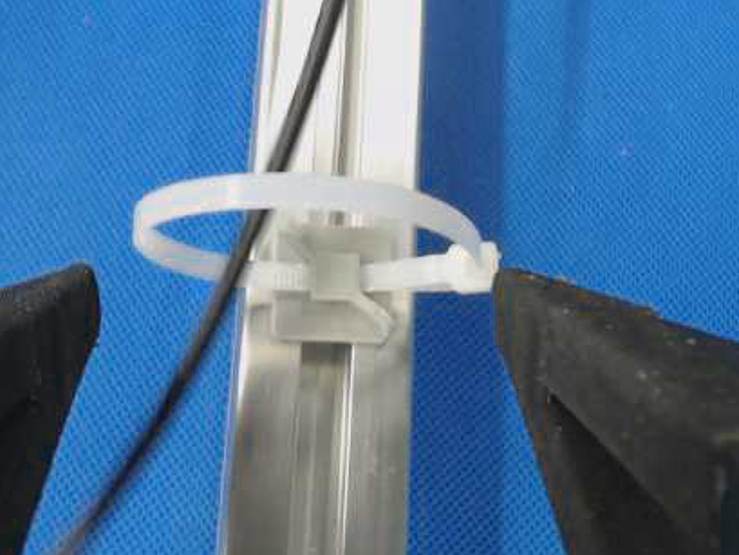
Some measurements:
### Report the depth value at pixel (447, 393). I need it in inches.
about 8.9 inches

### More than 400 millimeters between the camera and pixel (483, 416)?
no

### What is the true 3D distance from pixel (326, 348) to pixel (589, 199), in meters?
about 0.075 meters

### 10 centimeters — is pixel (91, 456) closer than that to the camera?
no

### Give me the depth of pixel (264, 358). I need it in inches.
about 7.6 inches

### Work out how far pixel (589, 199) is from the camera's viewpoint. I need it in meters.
about 0.242 meters

